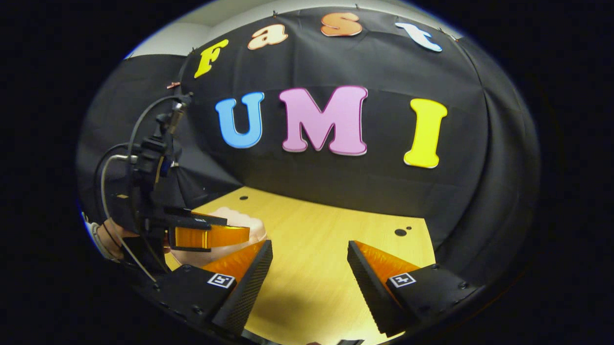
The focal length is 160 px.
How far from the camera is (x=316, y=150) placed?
670mm

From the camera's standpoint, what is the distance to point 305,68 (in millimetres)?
539

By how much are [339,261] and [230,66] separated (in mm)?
1179

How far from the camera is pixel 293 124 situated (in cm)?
65.6

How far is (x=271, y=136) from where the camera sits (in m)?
0.72

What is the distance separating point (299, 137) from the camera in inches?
26.43

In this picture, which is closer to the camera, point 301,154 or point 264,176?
point 301,154

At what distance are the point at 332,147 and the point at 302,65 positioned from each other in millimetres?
442

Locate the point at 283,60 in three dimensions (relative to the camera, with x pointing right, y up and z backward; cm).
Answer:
(-10.9, 59.8, -54.9)

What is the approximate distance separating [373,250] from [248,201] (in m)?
0.82

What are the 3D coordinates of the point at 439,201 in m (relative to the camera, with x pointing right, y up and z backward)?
(0.624, -0.148, -0.534)

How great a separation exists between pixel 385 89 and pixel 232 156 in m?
0.87

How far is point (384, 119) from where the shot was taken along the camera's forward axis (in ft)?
1.71

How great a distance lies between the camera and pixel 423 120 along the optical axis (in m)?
0.46

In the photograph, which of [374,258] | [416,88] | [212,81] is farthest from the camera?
[212,81]

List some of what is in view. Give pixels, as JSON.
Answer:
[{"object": "suitcase", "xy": [228, 214]}]

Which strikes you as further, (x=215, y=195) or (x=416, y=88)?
(x=215, y=195)

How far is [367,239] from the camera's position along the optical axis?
52.0 centimetres
